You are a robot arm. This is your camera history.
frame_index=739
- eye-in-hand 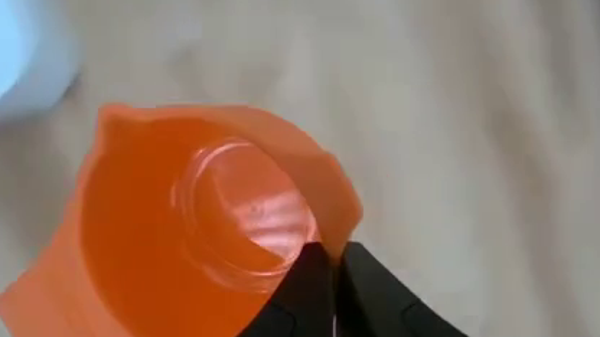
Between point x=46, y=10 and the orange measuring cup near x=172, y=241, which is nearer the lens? The orange measuring cup near x=172, y=241
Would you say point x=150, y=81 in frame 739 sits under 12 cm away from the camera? No
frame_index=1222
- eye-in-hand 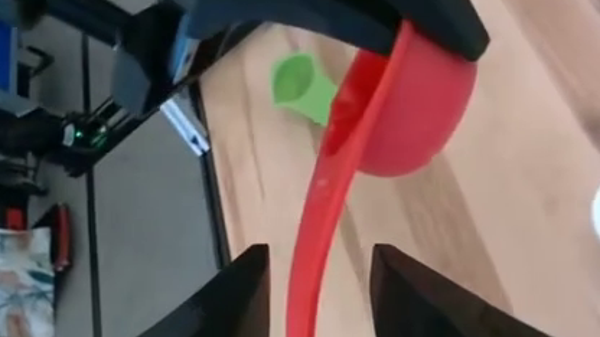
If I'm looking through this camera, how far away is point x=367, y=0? ~11.9 cm
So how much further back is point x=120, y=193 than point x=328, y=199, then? ~190.5 cm
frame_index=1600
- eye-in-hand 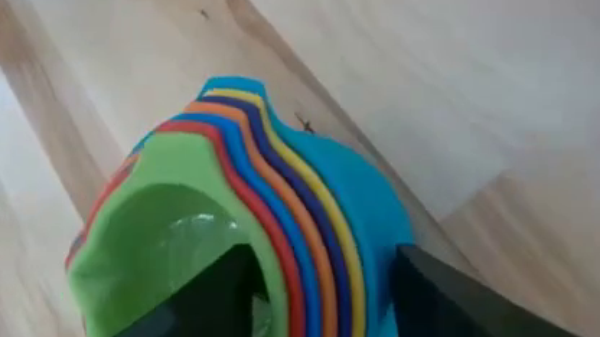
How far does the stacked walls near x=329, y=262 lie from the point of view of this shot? ~9.3 cm
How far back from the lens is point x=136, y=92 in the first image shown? ~23.0 cm
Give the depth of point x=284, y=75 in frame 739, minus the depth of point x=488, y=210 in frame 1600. 12.8 cm
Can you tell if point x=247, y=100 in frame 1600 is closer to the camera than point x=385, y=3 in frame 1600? Yes
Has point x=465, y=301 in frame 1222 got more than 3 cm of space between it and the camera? Yes
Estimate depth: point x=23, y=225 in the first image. ~22.7 cm
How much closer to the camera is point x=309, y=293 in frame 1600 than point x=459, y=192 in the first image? 17.3 cm
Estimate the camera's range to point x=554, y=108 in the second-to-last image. ~31.5 cm
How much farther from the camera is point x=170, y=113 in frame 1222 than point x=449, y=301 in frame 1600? 43.5 cm
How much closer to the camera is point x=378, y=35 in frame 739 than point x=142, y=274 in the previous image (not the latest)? 154.3 cm
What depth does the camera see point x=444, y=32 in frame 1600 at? ~12.0 cm
